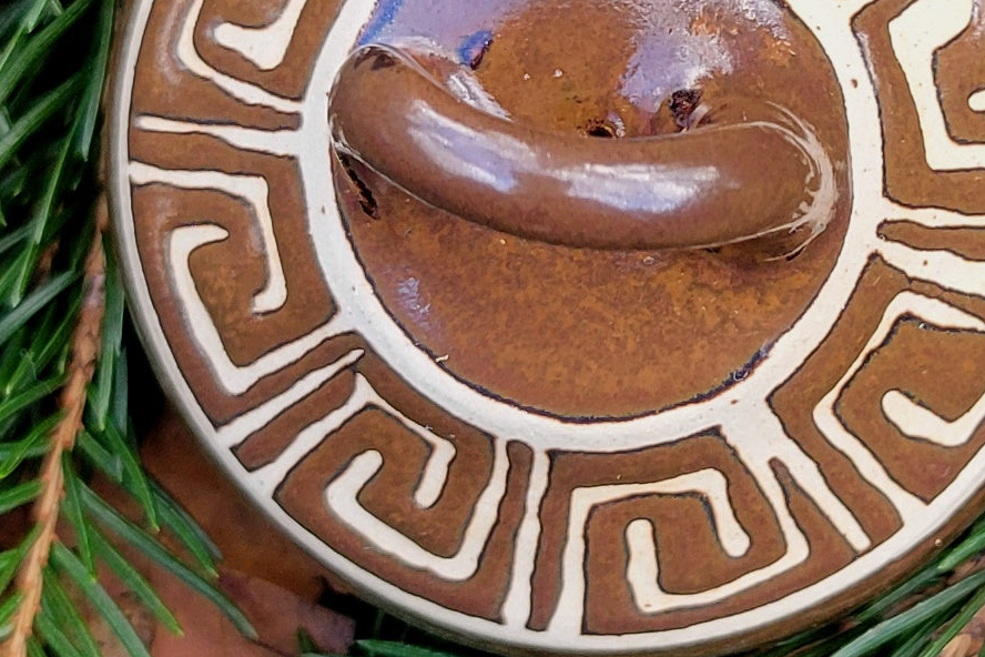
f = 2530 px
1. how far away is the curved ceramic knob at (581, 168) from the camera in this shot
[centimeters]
roughly 22.9cm
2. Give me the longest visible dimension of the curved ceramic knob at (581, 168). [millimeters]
roughly 46mm
